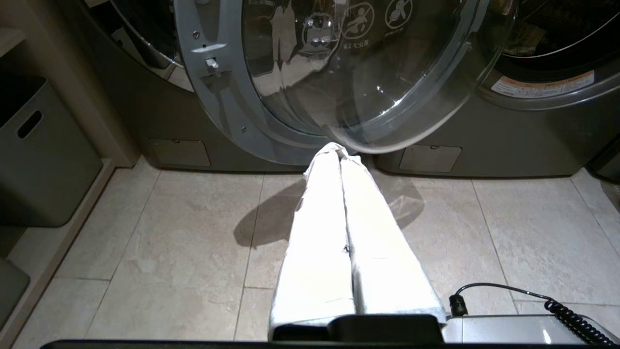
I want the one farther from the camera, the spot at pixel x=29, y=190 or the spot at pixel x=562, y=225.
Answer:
Of the spot at pixel x=29, y=190 and the spot at pixel x=562, y=225, the camera is farther from the spot at pixel x=562, y=225.
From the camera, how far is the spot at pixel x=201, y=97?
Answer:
The range from the camera to the spot at pixel x=201, y=97 is 0.426 m.
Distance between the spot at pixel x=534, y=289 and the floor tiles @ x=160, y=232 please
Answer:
Measured point to point, the spot at pixel x=534, y=289 and the floor tiles @ x=160, y=232 are 1.034 m apart.
